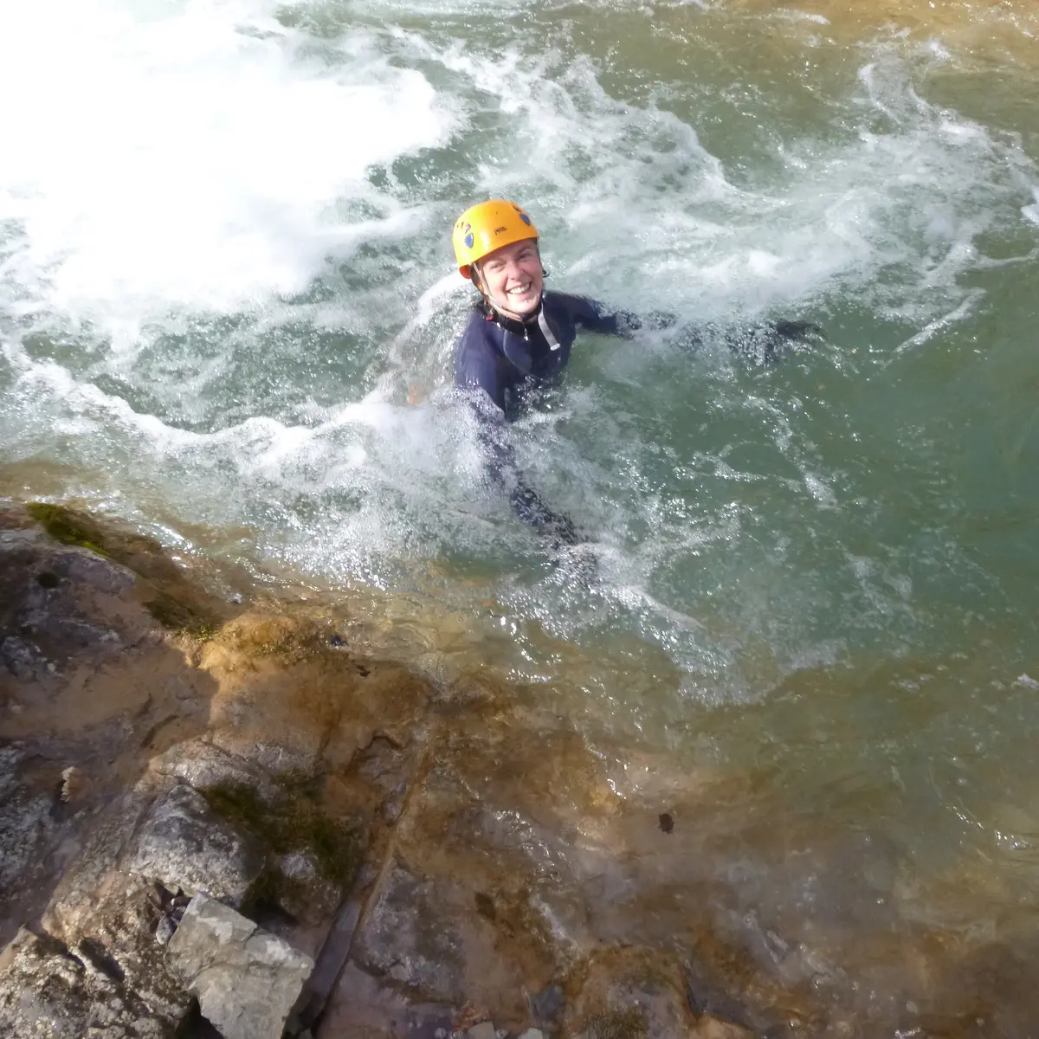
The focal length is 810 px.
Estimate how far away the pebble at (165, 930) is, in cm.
285.4
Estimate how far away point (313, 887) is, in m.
3.12
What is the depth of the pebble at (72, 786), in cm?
324.0
